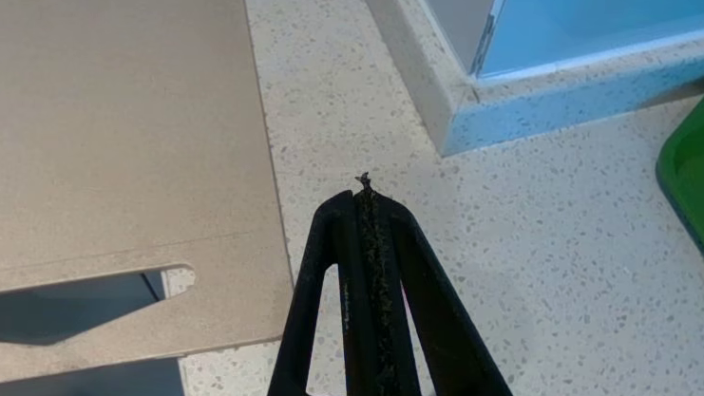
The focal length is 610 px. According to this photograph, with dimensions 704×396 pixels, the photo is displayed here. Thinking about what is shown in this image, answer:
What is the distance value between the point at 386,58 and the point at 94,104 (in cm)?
18.1

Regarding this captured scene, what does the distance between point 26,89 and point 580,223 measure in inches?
13.08

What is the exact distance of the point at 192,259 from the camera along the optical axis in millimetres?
311

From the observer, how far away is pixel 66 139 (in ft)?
1.14

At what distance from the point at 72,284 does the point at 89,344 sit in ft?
0.12

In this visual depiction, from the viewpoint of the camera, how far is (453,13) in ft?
1.11

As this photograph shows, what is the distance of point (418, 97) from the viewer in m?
0.37

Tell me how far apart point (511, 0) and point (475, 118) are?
0.07 m

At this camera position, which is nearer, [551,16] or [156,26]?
[551,16]

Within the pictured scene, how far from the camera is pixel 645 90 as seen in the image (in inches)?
15.02

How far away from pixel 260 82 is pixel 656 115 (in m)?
0.24

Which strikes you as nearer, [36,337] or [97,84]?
[36,337]

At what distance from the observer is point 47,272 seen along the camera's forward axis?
303 millimetres

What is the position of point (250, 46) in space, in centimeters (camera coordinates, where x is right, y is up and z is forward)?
(-6.5, 9.6, 39.2)

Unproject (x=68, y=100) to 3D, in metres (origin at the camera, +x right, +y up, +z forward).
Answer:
(-0.171, 0.059, 0.362)

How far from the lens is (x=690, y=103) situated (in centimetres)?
40.6

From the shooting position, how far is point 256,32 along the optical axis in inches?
15.84

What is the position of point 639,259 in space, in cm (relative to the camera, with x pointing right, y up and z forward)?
(15.1, -3.3, 33.6)

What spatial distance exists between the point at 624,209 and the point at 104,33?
332 millimetres

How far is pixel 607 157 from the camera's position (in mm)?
372
